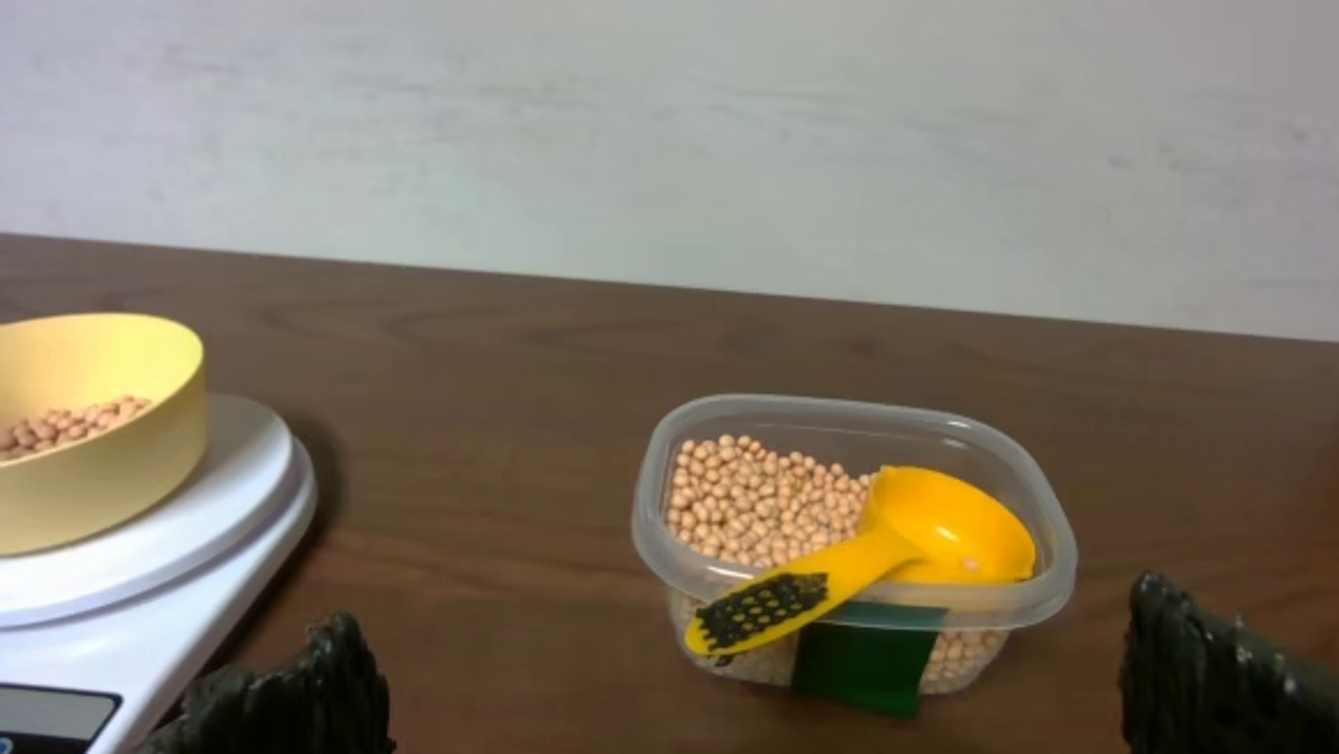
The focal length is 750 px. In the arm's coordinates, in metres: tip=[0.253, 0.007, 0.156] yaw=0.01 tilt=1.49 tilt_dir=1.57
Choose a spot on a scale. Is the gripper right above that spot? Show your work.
Scale: pixel (125, 602)
Where the gripper would land: below the picture
Error right in the picture ≈ -0.212 m
Error up in the picture ≈ 0.135 m
Picture right, in the arm's axes = (cos(yaw), sin(yaw)) = (cos(0.01), sin(0.01)) = (1.000, 0.010)
Picture up, in the arm's axes = (-sin(yaw), cos(yaw)) = (-0.010, 1.000)
Move = error right · picture right + error up · picture up = -0.212 · (1.000, 0.010) + 0.135 · (-0.010, 1.000) = (-0.213, 0.133) m
Goal = tip + move = (0.253, 0.007) + (-0.213, 0.133) = (0.040, 0.140) m
Length of the move = √((-0.213)² + 0.133²) = 0.251 m
Lined up (within 0.02 m)? 0.251 ≥ 0.02, so no
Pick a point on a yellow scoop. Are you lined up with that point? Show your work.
Yellow scoop: pixel (939, 533)
Where the gripper would land: below the picture
Error right in the picture ≈ 0.091 m
Error up in the picture ≈ 0.169 m
Picture right, in the arm's axes = (cos(yaw), sin(yaw)) = (cos(0.01), sin(0.01)) = (1.000, 0.010)
Picture up, in the arm's axes = (-sin(yaw), cos(yaw)) = (-0.010, 1.000)
Move = error right · picture right + error up · picture up = 0.091 · (1.000, 0.010) + 0.169 · (-0.010, 1.000) = (0.089, 0.170) m
Goal = tip + move = (0.253, 0.007) + (0.089, 0.170) = (0.342, 0.177) m
Length of the move = √(0.089² + 0.170²) = 0.192 m
Lined up (within 0.02 m)? 0.192 ≥ 0.02, so no
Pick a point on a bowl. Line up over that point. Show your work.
Bowl: pixel (79, 358)
Where the gripper would land: below the picture
Error right in the picture ≈ -0.278 m
Error up in the picture ≈ 0.224 m
Picture right, in the arm's axes = (cos(yaw), sin(yaw)) = (cos(0.01), sin(0.01)) = (1.000, 0.010)
Picture up, in the arm's axes = (-sin(yaw), cos(yaw)) = (-0.010, 1.000)
Move = error right · picture right + error up · picture up = -0.278 · (1.000, 0.010) + 0.224 · (-0.010, 1.000) = (-0.280, 0.221) m
Goal = tip + move = (0.253, 0.007) + (-0.280, 0.221) = (-0.027, 0.228) m
Length of the move = √((-0.280)² + 0.221²) = 0.357 m
Lined up before the move (within 0.02 m)? 0.357 ≥ 0.02, so no
